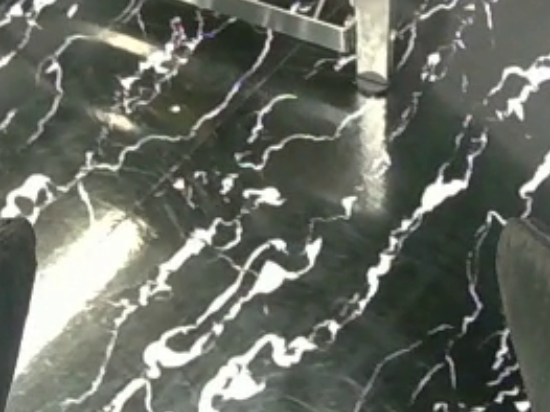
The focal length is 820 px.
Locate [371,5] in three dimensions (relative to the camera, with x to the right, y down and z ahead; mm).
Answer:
(48, -100, 400)

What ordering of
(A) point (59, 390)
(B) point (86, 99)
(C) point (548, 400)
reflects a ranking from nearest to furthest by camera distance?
(C) point (548, 400) → (A) point (59, 390) → (B) point (86, 99)

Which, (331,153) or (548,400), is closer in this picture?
(548,400)

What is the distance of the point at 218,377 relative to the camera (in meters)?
0.467

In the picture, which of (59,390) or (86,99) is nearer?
(59,390)

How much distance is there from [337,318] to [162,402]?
109mm

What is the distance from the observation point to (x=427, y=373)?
1.494ft

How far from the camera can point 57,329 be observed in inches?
19.07

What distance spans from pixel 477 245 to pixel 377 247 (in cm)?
5.7

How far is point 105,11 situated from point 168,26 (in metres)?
0.045

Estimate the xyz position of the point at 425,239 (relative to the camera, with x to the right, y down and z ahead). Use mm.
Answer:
(86, 18, 472)

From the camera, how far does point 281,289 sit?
47.5 cm

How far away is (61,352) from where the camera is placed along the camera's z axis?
1.577 ft

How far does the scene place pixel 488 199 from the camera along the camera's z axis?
0.474 metres

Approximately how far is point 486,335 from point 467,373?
0.023m

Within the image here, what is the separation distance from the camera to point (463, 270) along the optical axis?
1.529 ft

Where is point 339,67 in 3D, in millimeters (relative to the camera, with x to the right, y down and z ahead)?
(40, -86, 503)

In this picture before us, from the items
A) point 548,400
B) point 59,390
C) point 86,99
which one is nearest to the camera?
point 548,400

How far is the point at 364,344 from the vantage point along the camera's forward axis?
0.463 metres

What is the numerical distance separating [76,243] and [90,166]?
4.9 cm

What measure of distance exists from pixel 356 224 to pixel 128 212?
137 millimetres

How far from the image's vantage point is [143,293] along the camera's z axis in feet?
1.586
